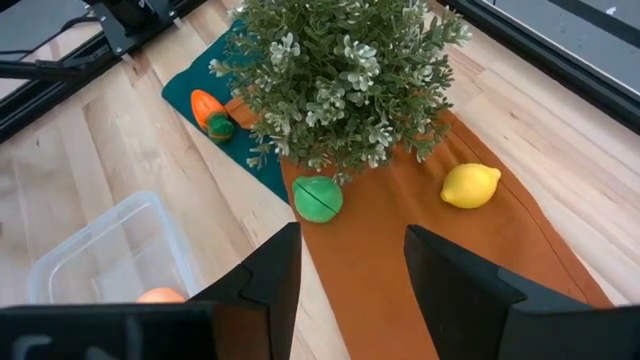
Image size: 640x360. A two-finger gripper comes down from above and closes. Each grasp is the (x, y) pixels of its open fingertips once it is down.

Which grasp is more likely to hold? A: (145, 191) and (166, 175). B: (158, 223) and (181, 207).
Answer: B

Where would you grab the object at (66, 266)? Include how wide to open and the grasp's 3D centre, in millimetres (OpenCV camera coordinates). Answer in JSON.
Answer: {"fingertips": [[133, 241], [146, 187]], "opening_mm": 67, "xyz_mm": [-211, 36, 386]}

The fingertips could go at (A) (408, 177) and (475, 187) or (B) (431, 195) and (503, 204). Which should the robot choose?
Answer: B

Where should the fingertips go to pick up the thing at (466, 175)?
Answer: [[468, 220], [469, 160]]

